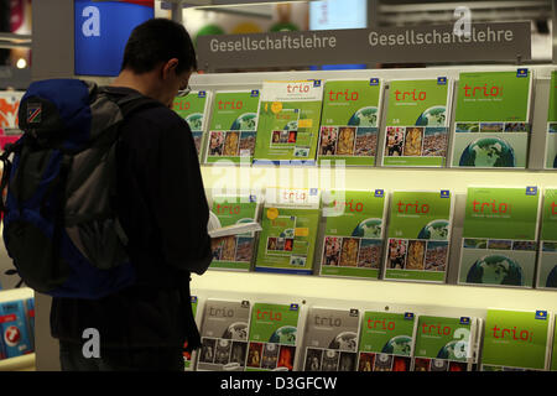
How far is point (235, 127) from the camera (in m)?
3.553
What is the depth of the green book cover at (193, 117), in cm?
367.4
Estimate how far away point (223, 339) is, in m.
3.496
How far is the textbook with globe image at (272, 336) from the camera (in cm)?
341.4
